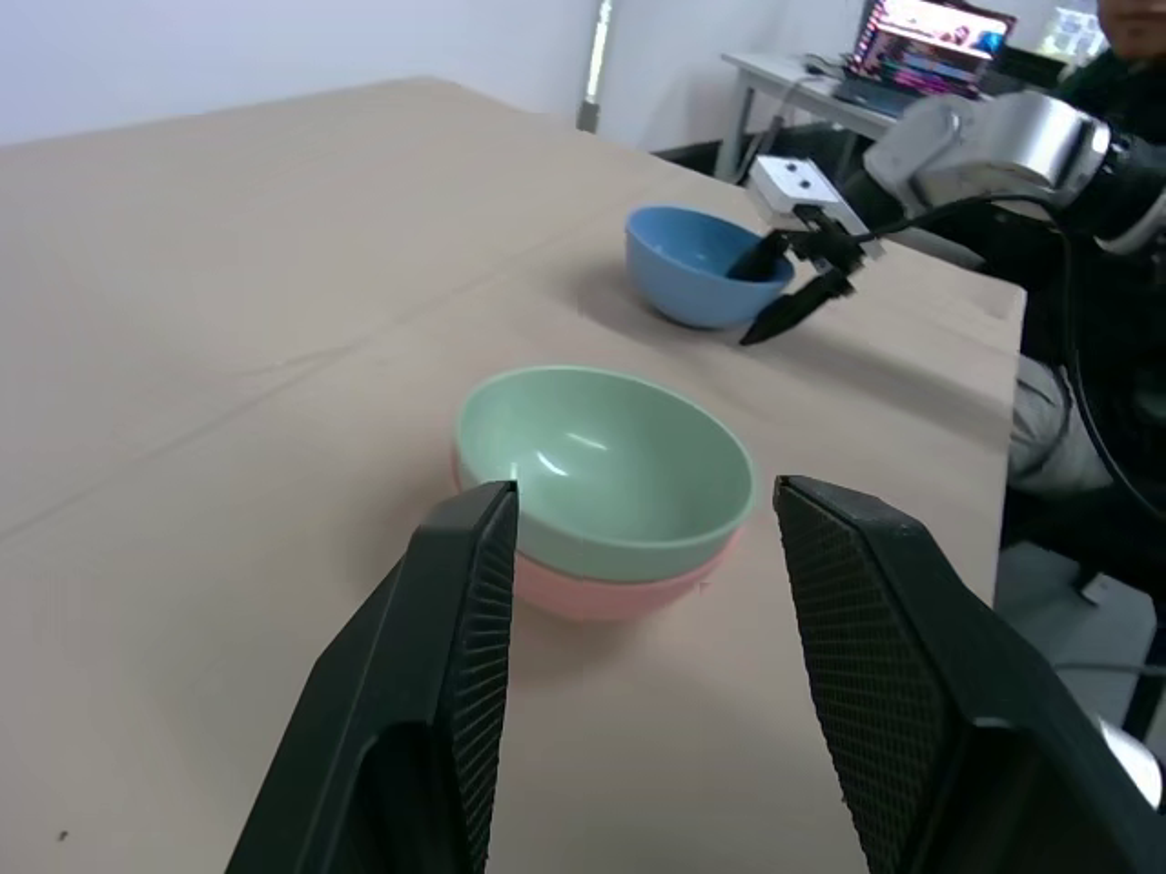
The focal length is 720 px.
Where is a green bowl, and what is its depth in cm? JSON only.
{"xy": [633, 481], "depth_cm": 35.6}
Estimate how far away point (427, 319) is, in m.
0.491
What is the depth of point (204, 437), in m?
0.369
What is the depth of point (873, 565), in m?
0.073
